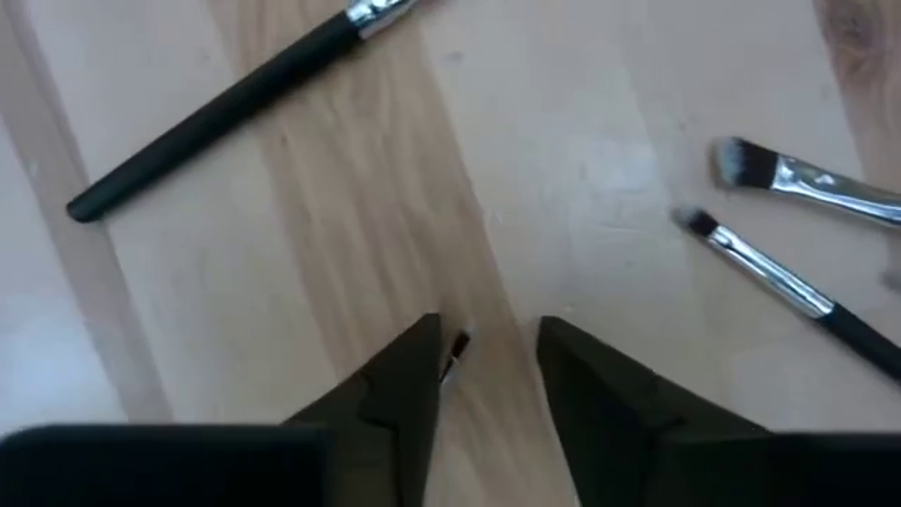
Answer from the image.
1. For the fingers to point straight at the brush at (818, 307), how much horizontal and vertical travel is needed?
6.8 cm to the right and 1.2 cm up should do it.
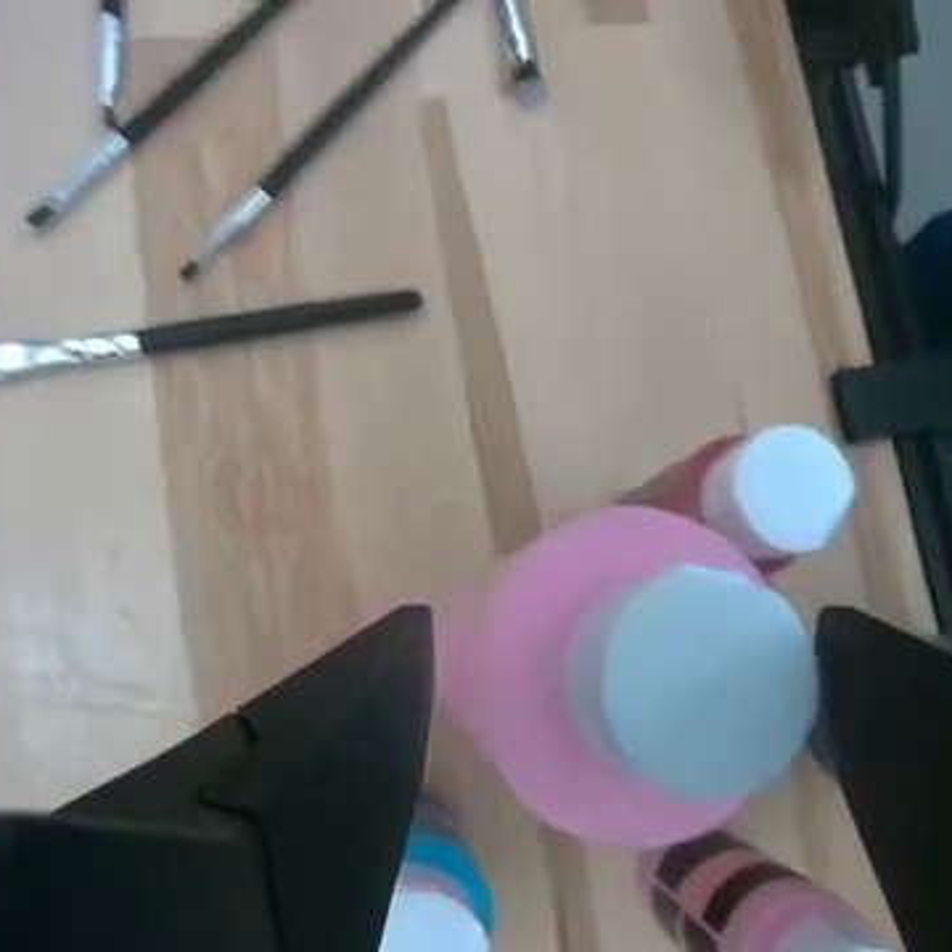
2. For the fingers to point straight at the pink paint bottle at (736, 903), how much horizontal and vertical travel is needed?
2.9 cm to the right and 10.2 cm down should do it.
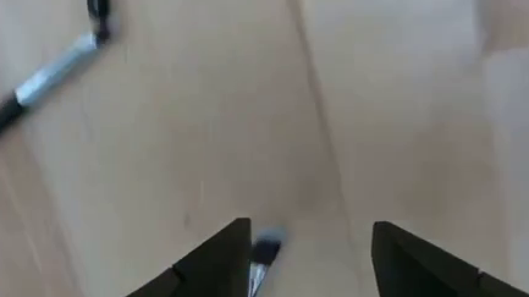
3. For the fingers to point straight at the brush at (269, 240), how much horizontal and vertical travel is needed?
1.3 cm to the left and 0.8 cm down should do it.
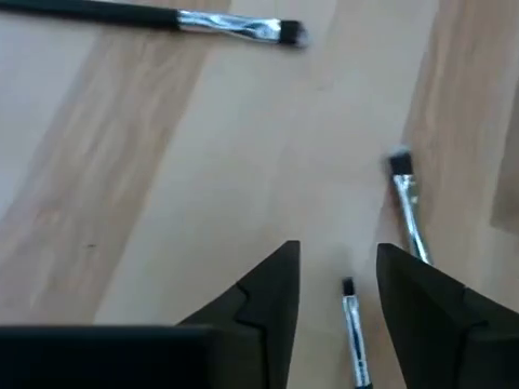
4. For the fingers to point straight at the thin brush at (351, 307), how much horizontal and vertical travel is needed?
0.6 cm to the right and 2.8 cm down should do it.
